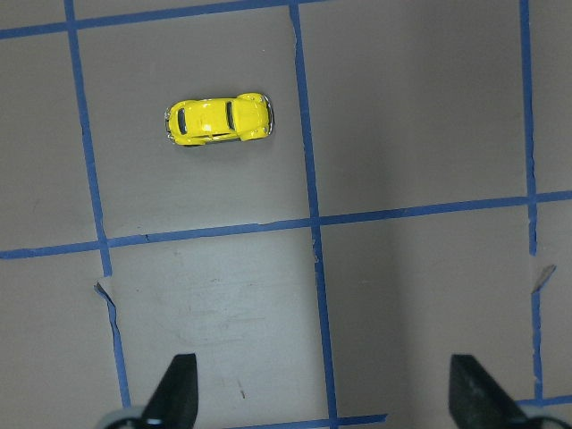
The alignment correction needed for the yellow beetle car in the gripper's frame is 10.9 centimeters to the left and 12.5 centimeters up.
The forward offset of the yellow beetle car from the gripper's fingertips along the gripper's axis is 28.0 centimeters.
